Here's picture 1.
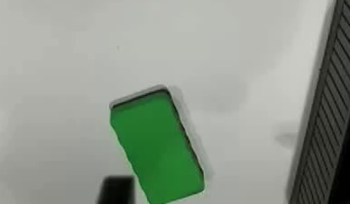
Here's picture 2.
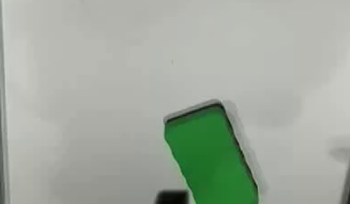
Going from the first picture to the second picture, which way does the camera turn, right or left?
left
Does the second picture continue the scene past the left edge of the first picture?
yes
